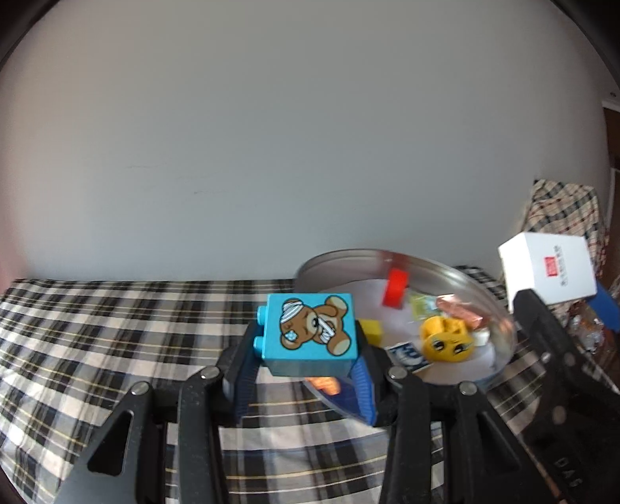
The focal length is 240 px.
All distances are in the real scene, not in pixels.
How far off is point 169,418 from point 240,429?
0.388ft

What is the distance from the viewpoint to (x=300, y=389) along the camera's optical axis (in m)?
0.19

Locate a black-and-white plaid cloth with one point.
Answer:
[94,332]

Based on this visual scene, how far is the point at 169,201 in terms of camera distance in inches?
12.43

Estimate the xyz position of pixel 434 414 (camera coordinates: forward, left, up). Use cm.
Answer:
(5.9, -4.2, -5.3)

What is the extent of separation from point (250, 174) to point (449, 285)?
1.122 feet

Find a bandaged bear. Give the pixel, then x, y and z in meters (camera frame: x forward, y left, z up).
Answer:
[311, 332], at (0.092, -0.001, -0.032)

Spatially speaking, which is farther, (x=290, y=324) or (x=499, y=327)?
(x=499, y=327)

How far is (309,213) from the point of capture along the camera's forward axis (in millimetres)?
375

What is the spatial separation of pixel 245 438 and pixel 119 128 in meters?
0.43

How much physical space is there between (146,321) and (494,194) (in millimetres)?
739

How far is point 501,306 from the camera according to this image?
8.78 inches

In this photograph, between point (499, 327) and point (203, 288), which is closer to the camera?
point (499, 327)

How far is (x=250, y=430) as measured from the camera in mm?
145

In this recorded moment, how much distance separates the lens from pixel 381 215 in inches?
16.01

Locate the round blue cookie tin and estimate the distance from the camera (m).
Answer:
(497,308), 0.229 m

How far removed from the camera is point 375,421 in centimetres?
6.1

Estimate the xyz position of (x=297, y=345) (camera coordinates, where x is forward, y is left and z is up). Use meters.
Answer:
(0.089, 0.005, -0.036)

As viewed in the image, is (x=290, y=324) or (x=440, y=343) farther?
(x=440, y=343)

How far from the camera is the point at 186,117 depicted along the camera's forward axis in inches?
11.01
